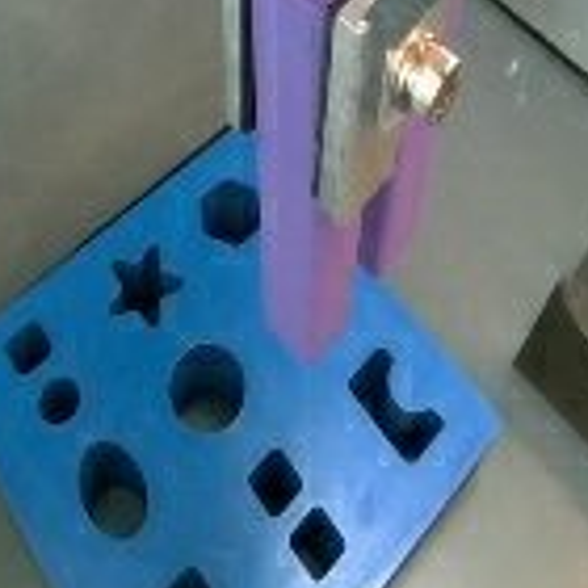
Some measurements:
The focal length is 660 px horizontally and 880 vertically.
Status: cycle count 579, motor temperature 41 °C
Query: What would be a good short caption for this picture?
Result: Gripper above a shape-sorting board
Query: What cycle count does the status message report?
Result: The cycle count is 579.
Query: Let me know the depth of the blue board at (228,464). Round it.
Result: Roughly 36 cm
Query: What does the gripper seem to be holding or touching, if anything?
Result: Apparently a long purple bar
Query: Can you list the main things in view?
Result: Blue board with shaped holes, purple bars, metal pieces, dark block, grey surface
